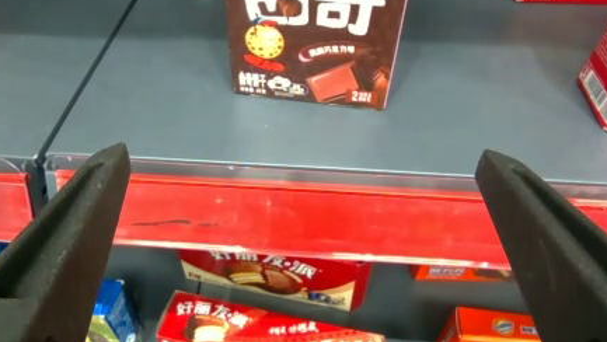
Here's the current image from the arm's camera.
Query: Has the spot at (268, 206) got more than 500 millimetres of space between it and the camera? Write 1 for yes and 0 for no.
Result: 0
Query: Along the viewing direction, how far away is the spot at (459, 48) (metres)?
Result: 0.31
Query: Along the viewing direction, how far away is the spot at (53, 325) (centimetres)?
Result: 7
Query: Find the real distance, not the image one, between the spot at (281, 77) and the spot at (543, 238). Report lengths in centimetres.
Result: 19
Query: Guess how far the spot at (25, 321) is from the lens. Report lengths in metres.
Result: 0.07
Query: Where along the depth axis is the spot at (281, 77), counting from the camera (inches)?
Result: 10
